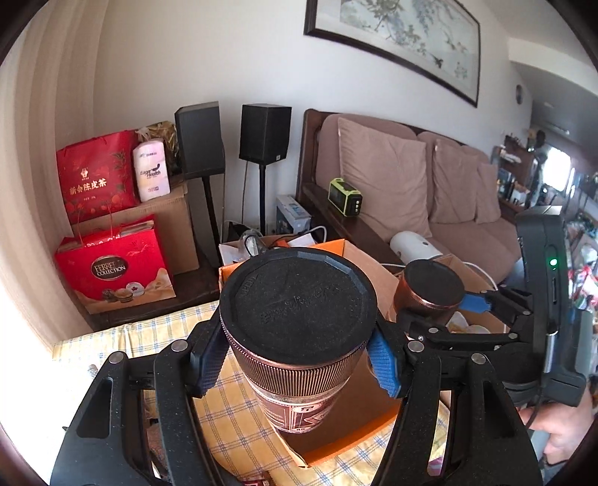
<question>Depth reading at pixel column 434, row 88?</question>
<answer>109.9 cm</answer>
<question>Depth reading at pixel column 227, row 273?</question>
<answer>34.0 cm</answer>
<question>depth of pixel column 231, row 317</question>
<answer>8.1 cm</answer>
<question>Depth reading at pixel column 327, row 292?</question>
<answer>9.1 cm</answer>
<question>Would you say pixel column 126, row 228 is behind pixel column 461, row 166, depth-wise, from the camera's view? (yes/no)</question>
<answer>no</answer>
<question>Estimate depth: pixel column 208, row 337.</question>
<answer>8.2 cm</answer>
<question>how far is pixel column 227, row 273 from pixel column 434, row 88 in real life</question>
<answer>167.9 cm</answer>
